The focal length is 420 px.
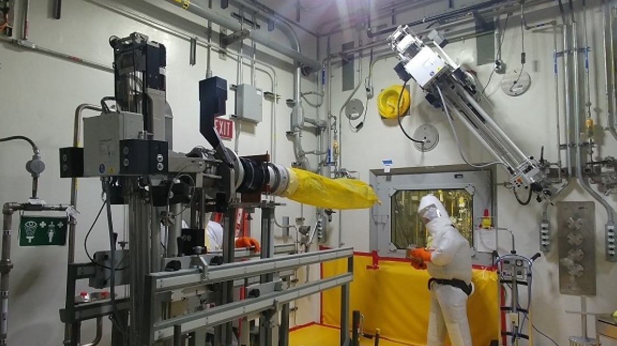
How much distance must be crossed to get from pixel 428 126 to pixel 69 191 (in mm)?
3774

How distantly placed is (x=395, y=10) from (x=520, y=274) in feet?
11.2

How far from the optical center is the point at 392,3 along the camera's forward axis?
208 inches

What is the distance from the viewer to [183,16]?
13.6 feet

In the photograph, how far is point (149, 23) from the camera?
3.83 metres

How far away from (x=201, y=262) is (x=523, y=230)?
3599 millimetres

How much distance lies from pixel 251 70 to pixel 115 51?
9.37 ft

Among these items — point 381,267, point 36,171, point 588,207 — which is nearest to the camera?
point 36,171

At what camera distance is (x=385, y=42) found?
5.36 meters

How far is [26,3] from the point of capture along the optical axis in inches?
119

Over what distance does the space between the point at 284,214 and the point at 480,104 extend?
2.58 meters

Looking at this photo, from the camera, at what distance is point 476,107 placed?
4.28 meters

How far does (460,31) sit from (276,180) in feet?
11.1

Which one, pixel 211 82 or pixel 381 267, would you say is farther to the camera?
pixel 381 267

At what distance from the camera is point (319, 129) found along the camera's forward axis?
230 inches

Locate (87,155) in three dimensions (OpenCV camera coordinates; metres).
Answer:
(-1.03, -0.08, 1.92)

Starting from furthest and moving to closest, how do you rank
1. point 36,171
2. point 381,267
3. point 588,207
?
point 381,267 → point 588,207 → point 36,171

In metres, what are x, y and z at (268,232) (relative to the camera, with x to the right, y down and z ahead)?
(-0.26, 0.39, 2.71)

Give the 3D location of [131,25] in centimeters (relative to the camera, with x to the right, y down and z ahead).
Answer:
(-156, -130, 369)

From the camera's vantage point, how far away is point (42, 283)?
9.97 ft

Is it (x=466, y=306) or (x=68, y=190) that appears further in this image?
(x=466, y=306)

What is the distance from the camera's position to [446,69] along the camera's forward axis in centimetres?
425

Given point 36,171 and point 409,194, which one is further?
point 409,194
